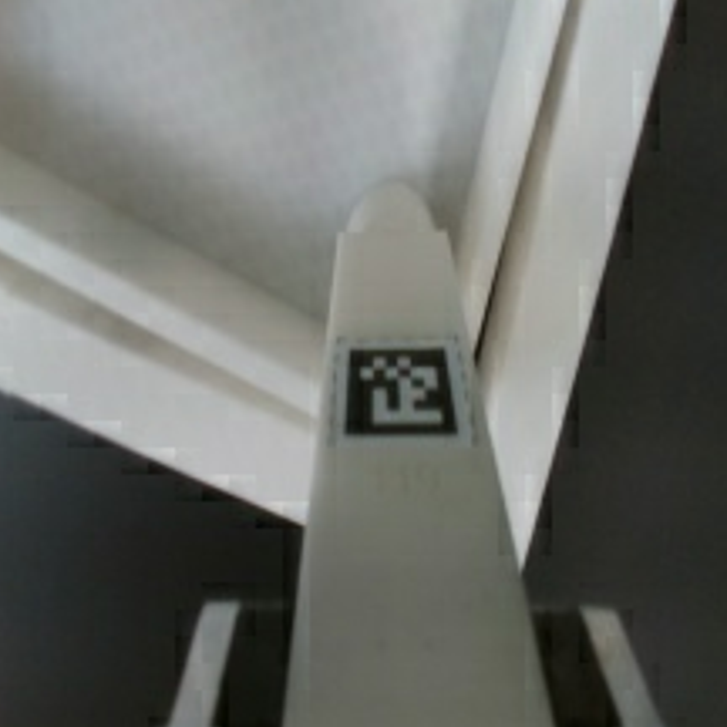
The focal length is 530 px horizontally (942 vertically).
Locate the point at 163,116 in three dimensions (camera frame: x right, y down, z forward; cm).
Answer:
(-6.6, -4.6, 17.7)

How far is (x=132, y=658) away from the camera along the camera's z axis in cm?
23.6

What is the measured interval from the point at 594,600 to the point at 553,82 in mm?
124

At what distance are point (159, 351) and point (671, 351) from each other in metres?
0.170

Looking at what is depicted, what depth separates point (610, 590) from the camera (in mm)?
207

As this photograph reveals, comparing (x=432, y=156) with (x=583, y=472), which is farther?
(x=583, y=472)

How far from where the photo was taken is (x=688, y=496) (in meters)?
0.195

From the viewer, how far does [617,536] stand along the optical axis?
0.201 metres

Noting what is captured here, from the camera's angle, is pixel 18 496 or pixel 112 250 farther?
pixel 18 496

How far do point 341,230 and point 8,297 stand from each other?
105 millimetres

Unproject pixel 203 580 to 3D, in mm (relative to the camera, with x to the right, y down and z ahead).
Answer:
(-67, 51, 223)

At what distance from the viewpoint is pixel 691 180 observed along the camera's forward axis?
0.168m

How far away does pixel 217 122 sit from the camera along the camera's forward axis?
0.577 ft

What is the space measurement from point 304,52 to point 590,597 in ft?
0.516

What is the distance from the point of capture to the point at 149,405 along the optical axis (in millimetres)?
170

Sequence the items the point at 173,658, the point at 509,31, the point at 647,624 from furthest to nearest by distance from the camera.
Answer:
1. the point at 173,658
2. the point at 647,624
3. the point at 509,31

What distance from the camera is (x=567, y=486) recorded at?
7.78 inches

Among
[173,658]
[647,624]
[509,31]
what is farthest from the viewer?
[173,658]

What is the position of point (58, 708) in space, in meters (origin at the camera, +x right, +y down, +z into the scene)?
(-0.141, 0.090, 0.248)

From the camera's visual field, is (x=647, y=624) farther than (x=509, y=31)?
Yes

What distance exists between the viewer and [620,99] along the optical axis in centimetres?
13.7

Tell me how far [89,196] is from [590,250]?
0.163 meters

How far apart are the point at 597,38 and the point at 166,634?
20.7 cm
